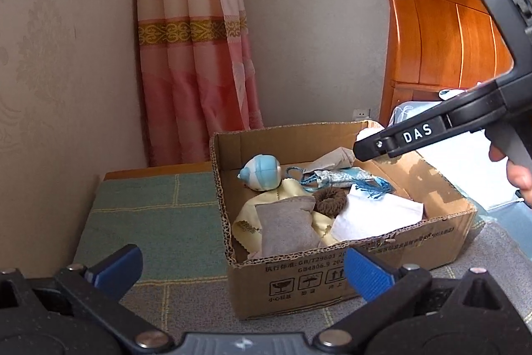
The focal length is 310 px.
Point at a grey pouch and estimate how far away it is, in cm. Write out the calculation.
Pixel: (287, 228)
Edge pixels: (260, 230), (312, 221)
Span in pixels = √((312 − 260)² + (230 − 221)²) = 53 px
Physical span ≈ 5.3 cm
Depth = focal length × physical span ÷ span in pixels = 310 × 5.3 ÷ 53 = 31.0 cm
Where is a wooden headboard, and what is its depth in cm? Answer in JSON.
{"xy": [452, 31], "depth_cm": 102.0}
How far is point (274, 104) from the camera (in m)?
1.27
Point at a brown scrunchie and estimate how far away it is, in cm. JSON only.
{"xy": [330, 200], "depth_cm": 34.3}
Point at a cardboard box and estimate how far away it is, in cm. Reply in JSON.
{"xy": [323, 268], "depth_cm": 23.3}
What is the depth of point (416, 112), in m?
1.04
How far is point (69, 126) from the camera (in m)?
0.37
